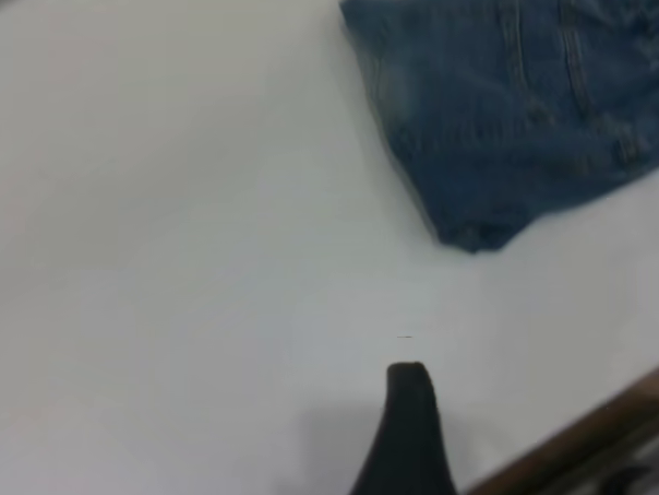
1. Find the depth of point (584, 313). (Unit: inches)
21.2 in
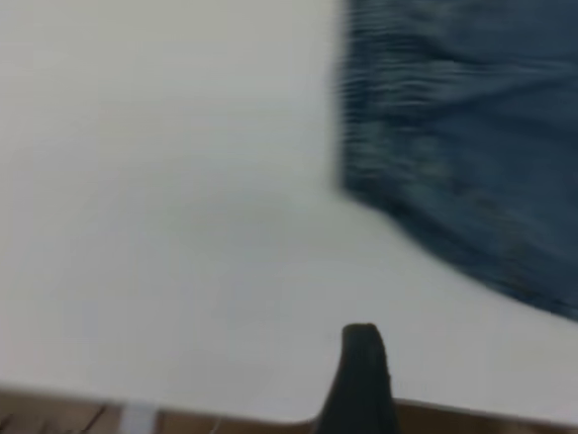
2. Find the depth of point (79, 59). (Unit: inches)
18.0 in
